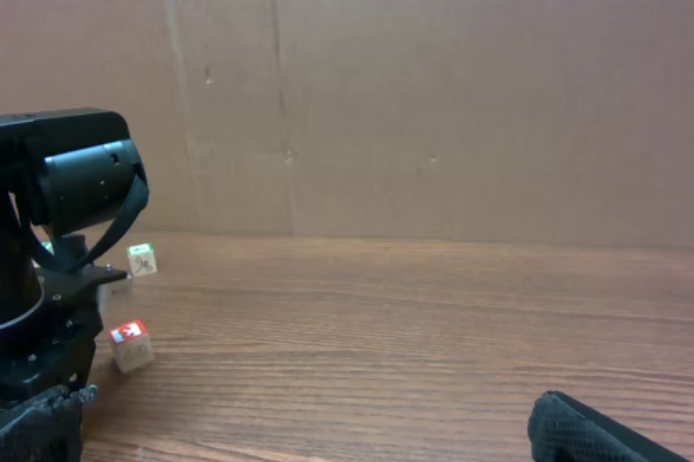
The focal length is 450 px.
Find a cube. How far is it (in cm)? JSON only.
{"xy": [131, 341], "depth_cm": 39.4}
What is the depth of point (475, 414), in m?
0.335
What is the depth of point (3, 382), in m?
0.250
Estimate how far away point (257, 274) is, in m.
0.554
